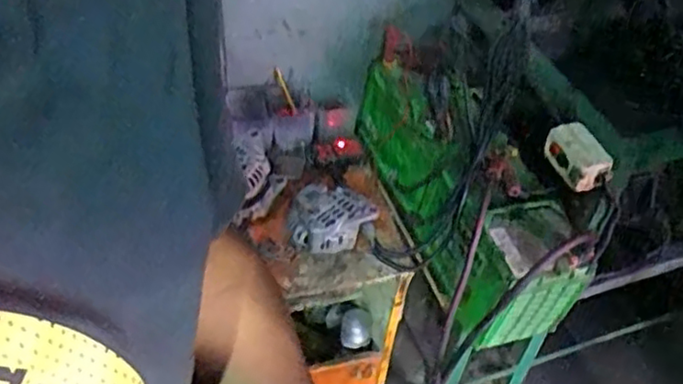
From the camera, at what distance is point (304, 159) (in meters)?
1.402

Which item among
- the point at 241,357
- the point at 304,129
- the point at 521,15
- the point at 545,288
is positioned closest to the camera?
the point at 241,357

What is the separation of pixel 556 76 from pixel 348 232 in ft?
1.648

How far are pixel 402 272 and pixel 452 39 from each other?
1.650 feet

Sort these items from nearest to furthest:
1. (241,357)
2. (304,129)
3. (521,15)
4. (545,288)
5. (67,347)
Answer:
1. (67,347)
2. (241,357)
3. (545,288)
4. (521,15)
5. (304,129)

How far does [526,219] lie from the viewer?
118.0 centimetres

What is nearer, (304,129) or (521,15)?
(521,15)

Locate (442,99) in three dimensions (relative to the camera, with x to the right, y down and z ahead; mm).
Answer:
(196, -178, 1286)

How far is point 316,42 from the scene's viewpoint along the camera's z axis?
4.530ft

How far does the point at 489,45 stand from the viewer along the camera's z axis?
133.4 centimetres

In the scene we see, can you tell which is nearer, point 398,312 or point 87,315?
point 87,315

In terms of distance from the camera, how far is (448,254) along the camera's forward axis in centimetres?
126.7

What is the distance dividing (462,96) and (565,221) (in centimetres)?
30.5

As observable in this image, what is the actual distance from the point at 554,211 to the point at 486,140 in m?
0.179

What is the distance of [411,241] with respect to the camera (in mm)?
1350

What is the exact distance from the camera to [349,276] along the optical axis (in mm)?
1182

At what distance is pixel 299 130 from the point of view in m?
1.401

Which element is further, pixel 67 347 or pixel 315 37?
pixel 315 37

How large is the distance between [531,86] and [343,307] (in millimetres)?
607

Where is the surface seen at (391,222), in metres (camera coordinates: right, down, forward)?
(0.102, 0.063, 1.355)

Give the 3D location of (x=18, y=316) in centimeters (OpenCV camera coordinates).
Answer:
(-9.9, 3.8, 20.5)

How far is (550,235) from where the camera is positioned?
1.160 metres

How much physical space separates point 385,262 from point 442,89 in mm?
351
